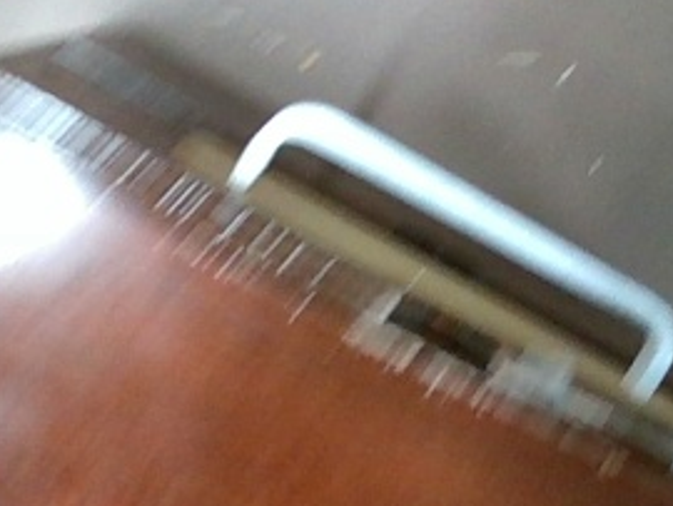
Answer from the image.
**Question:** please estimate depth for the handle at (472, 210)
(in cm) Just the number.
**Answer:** 32.0

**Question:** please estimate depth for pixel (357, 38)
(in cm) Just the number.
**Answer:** 46.0

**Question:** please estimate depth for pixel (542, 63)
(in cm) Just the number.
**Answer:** 46.2

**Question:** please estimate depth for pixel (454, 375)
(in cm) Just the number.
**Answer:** 28.1

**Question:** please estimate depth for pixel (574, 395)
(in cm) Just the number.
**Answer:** 30.9

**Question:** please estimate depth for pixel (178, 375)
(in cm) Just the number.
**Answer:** 28.2

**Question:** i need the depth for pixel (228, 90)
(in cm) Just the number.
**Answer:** 45.6

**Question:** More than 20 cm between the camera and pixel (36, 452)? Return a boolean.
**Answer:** True

